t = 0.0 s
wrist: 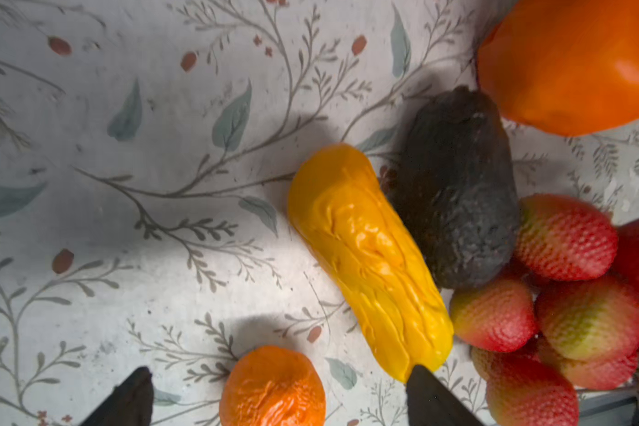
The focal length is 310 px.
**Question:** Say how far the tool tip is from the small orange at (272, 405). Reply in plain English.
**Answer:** Measured from the fingertips, the small orange at (272, 405) is 5.4 cm away.

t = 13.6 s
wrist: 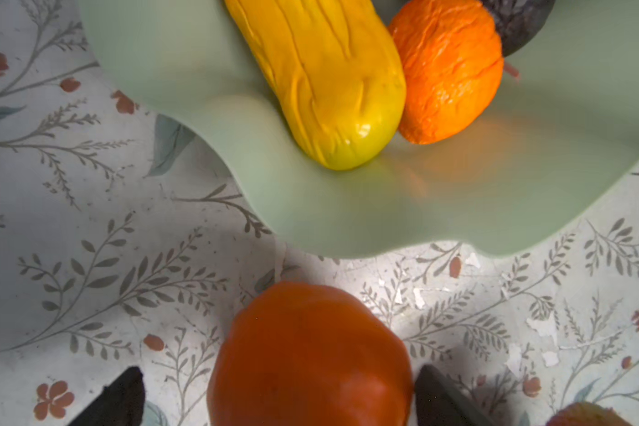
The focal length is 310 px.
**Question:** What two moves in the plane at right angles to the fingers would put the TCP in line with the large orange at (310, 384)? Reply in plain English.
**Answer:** Aligning the claw with the large orange at (310, 384) in the gripper frame takes 1.0 cm to the right and 0.7 cm up.

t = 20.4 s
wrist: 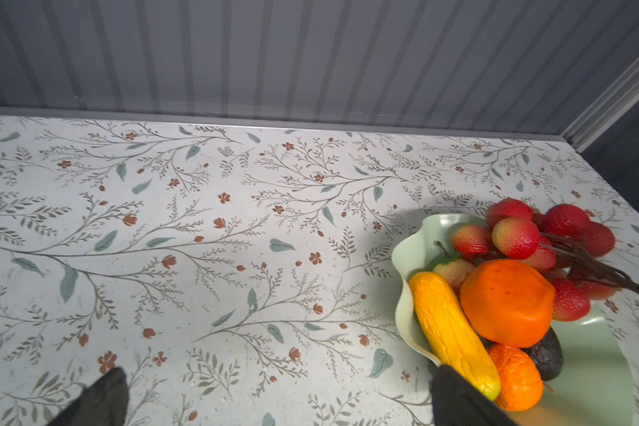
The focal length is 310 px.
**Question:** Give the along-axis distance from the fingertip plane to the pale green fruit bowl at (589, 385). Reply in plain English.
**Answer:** Ignoring sideways offset, the pale green fruit bowl at (589, 385) is ahead of the fingertips along the gripper's pointing direction by 12.2 cm.

